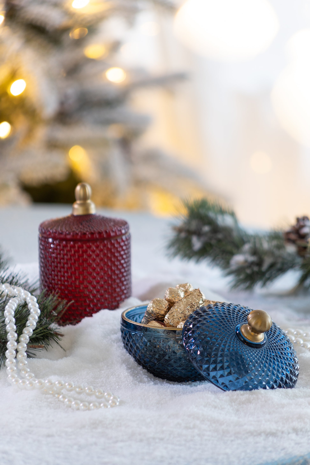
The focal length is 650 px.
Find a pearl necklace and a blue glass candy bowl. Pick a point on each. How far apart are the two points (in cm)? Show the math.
Pearl necklace: at (22, 357), depth ~ 58.1 cm
Blue glass candy bowl: at (214, 348), depth ~ 53.1 cm
Gap in the image plane ~ 16.8 cm
Depth gap = 58.1 - 53.1 = 5.0 cm
Straight-line distance = sqrt(gap in the image plane**2 + depth gap**2) = sqrt(16.8**2 + 5.0**2) = 17.5 cm
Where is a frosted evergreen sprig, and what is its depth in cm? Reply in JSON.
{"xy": [234, 246], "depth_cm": 82.8}
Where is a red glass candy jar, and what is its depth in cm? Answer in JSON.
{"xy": [86, 259], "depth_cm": 68.3}
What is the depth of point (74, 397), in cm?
54.5
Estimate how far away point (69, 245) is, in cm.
68.1
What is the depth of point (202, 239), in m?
0.834
